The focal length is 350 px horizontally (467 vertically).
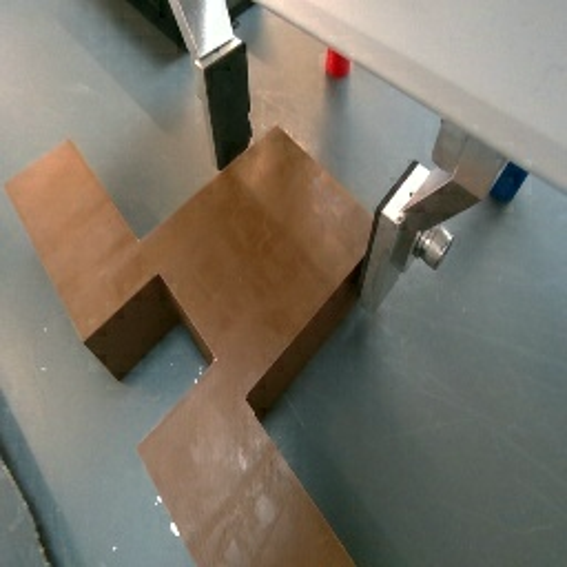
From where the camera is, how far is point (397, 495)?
4.79 inches

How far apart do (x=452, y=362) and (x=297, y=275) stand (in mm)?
72

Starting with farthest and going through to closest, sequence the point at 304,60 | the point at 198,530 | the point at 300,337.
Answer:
the point at 304,60 → the point at 300,337 → the point at 198,530

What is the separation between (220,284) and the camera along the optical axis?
121 millimetres

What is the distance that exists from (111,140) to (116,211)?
7.6 cm

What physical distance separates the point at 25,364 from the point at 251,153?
0.12 meters

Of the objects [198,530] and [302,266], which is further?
[302,266]

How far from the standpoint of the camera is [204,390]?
0.350ft

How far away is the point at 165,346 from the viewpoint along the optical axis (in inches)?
5.71

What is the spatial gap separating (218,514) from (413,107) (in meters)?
0.19

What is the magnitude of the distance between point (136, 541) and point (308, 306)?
8.4cm

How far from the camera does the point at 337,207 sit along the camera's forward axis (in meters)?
0.13

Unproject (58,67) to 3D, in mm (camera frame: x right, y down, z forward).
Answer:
(-141, -104, 220)

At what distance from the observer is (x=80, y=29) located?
0.774 feet

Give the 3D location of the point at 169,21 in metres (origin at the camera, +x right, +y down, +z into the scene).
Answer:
(-0.071, -0.130, 0.226)

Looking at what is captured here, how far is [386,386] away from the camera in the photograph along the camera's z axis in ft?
0.45

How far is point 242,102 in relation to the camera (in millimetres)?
166

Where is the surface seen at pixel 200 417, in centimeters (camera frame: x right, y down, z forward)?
(-2.3, 3.0, 10.3)

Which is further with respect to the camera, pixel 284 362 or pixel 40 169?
pixel 40 169

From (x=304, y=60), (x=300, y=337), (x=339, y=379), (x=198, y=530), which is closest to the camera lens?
(x=198, y=530)

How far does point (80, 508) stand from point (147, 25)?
0.742ft

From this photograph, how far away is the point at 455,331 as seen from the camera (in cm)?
14.6
